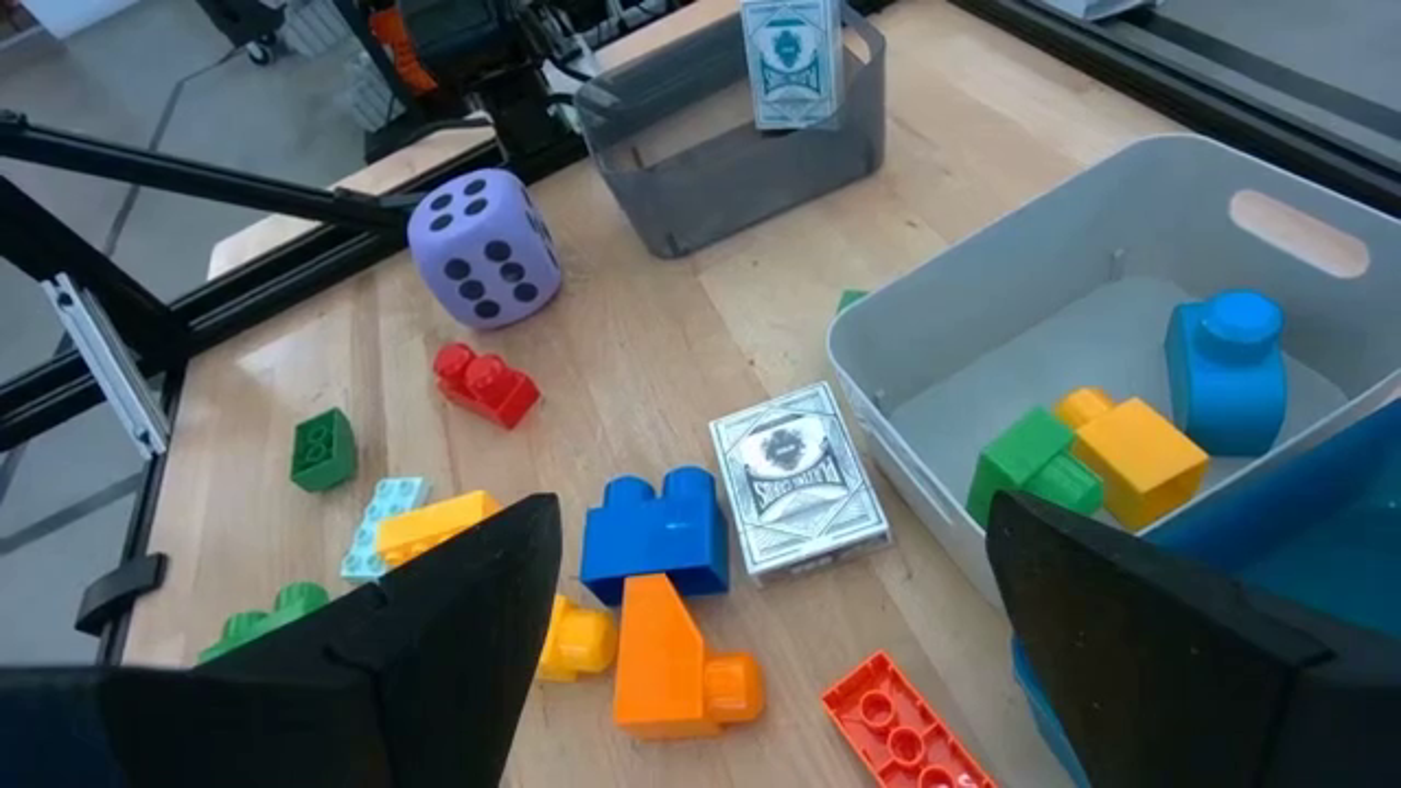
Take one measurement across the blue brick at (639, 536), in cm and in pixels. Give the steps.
Actual size: about 6.8 cm
Endpoints: (583, 544), (726, 526)
Apparent size = sqrt((726 - 583)^2 + (544 - 526)^2) = 144 px
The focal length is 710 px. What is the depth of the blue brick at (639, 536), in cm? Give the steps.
Depth = focal length * actual size / apparent size = 710 * 6.8 / 144 = 33.5 cm
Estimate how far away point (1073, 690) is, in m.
0.085
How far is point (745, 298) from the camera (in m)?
0.448
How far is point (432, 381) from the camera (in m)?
0.492
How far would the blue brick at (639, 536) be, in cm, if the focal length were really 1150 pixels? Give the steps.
Depth = focal length * actual size / apparent size = 1150 * 6.8 / 144 = 54.3 cm
